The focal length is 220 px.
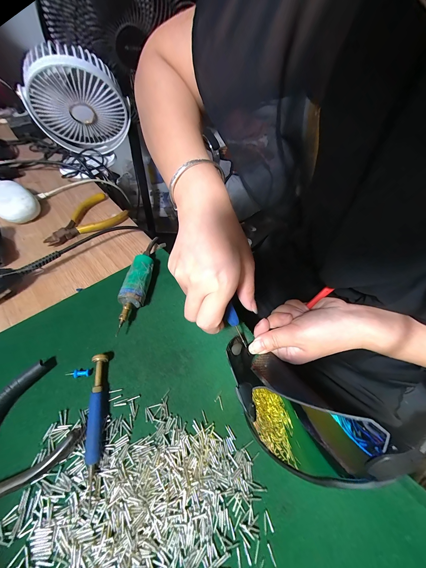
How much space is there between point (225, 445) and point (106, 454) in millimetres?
101

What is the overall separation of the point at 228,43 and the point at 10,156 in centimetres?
51.9

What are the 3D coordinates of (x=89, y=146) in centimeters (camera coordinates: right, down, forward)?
(-25.6, -28.3, 45.4)

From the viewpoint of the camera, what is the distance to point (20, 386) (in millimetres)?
201

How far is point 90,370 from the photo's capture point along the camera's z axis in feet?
0.728

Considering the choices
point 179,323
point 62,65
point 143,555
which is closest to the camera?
point 143,555

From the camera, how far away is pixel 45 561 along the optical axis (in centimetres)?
15.0

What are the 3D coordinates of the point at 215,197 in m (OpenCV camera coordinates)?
(0.002, -0.075, 0.191)

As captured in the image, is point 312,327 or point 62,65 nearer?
point 312,327

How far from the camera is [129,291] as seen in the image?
0.246 metres

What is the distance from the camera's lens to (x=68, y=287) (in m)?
0.280

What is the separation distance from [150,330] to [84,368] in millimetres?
73

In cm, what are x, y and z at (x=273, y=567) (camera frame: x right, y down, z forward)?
(4.3, 20.1, 15.6)

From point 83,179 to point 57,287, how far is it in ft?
0.811

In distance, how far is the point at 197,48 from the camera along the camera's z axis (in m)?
0.198

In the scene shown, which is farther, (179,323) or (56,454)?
(179,323)

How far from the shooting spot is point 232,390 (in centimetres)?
21.9

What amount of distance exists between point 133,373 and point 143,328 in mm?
48

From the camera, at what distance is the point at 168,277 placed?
0.294 metres

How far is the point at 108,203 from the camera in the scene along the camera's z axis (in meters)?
0.382

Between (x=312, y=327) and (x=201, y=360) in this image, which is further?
(x=201, y=360)

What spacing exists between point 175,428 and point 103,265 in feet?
0.728

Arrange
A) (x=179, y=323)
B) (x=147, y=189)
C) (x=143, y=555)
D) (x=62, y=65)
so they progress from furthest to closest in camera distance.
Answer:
(x=147, y=189) → (x=62, y=65) → (x=179, y=323) → (x=143, y=555)
